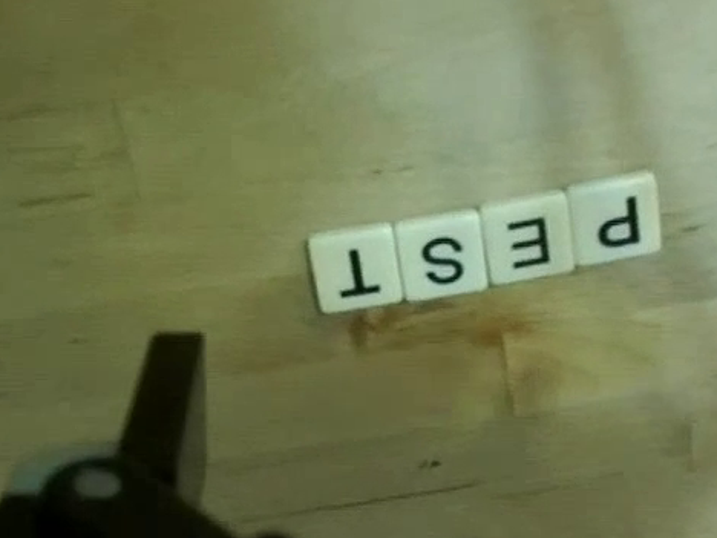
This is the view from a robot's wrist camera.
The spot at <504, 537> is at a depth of 28.6 centimetres.
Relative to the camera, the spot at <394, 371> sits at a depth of 26.3 centimetres.
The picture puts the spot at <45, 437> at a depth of 26.6 centimetres.
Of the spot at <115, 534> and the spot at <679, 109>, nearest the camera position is the spot at <115, 534>.
